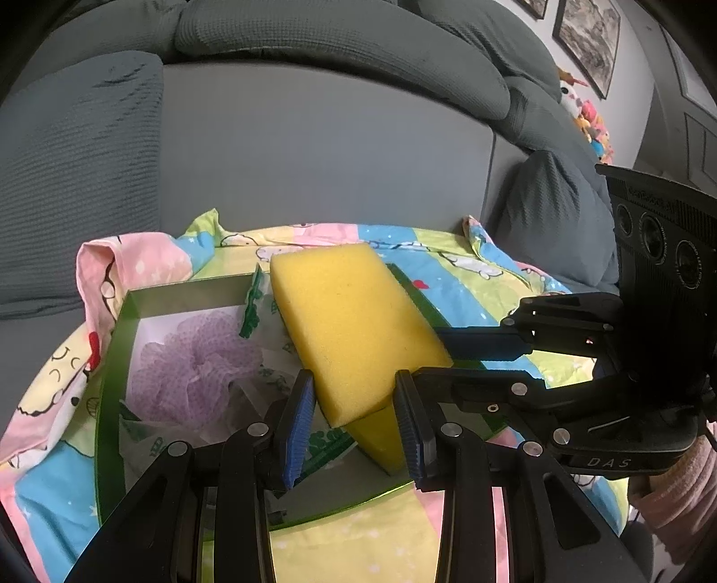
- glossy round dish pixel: Glossy round dish not visible.
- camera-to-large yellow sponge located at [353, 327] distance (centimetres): 12.6
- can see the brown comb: No.
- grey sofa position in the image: [313, 148]
